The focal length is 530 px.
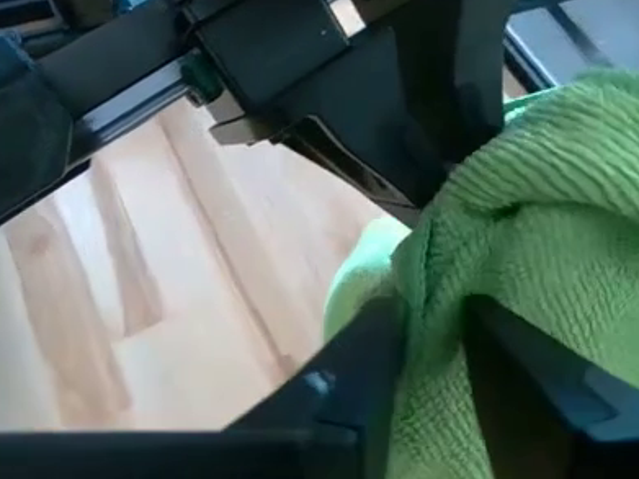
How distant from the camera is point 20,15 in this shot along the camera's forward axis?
534mm

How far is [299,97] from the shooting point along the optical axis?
4.37 inches

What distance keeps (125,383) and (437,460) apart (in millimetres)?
335

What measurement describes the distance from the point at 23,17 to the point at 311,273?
371 millimetres

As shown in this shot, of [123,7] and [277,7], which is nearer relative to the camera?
[277,7]

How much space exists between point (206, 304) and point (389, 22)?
33.5 cm

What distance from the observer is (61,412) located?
0.388 meters

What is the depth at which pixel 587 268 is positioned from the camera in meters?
0.107

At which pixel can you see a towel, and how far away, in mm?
(435, 296), 109 mm

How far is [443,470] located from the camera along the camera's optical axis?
0.109 meters

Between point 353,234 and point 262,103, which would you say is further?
point 353,234

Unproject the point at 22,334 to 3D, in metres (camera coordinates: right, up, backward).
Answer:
(-0.211, -0.068, -0.412)

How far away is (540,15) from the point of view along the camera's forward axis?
1878mm

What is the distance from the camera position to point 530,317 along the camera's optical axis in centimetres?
10.7

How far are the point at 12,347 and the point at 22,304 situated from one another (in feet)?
0.105

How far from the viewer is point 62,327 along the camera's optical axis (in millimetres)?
415

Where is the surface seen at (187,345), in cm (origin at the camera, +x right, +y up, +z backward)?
(-9.6, -7.8, -41.0)

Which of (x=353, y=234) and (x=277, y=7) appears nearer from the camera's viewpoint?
(x=277, y=7)
